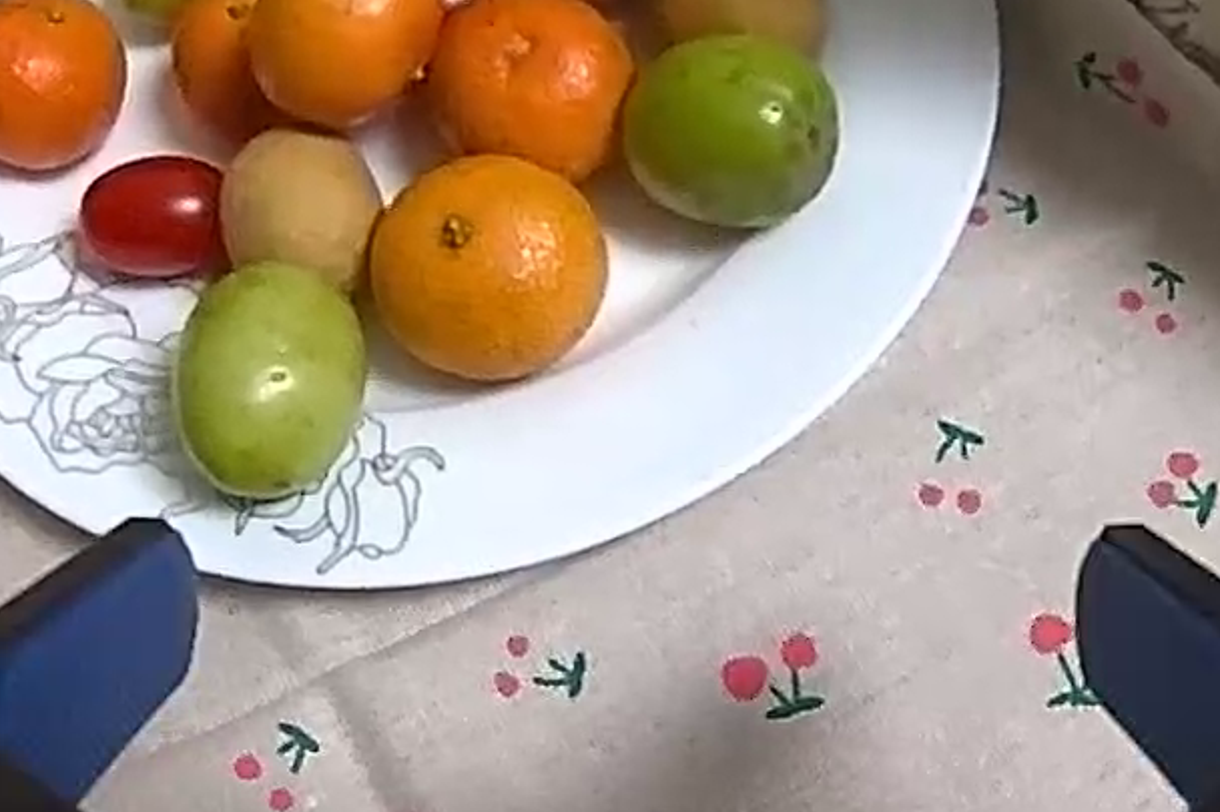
If someone said the orange at (492,257) is to the right of the red cherry tomato at (147,221) in this photo, would they be wrong?
A) no
B) yes
-> A)
If the camera image were flipped horizontally, on which side of the red cherry tomato at (147,221) would the orange at (492,257) appear, left or right?
A) right
B) left
-> B)
If both were moved onto an empty tray, which would take up less of its surface, the orange at (492,257) or the white plate at (715,347)?
A) the white plate
B) the orange
-> B)
